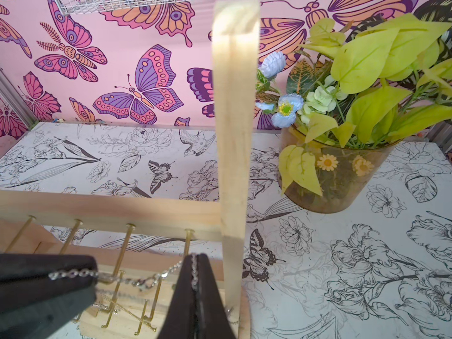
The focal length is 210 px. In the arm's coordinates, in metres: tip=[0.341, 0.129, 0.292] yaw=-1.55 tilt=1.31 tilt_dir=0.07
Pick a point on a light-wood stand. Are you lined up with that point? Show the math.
Light-wood stand: at (1, 216)
Spot straight below the gripper: below the picture
Error right in the picture ≈ -0.157 m
Error up in the picture ≈ 0.050 m
Picture right, in the arm's axes = (cos(yaw), sin(yaw)) = (cos(-1.55), sin(-1.55)) = (0.021, -1.000)
Picture up, in the arm's axes = (-sin(yaw), cos(yaw)) = (1.000, 0.021)
Move = error right × picture right + error up × picture up = -0.157 × (0.021, -1.000) + 0.050 × (1.000, 0.021) = (0.047, 0.158) m
Target = tip + move = (0.341, 0.129) + (0.047, 0.158) = (0.388, 0.287) m
Distance to move = √(0.047² + 0.158²) = 0.165 m
Lined up (within 0.02 m)? 0.165 ≥ 0.02, so no
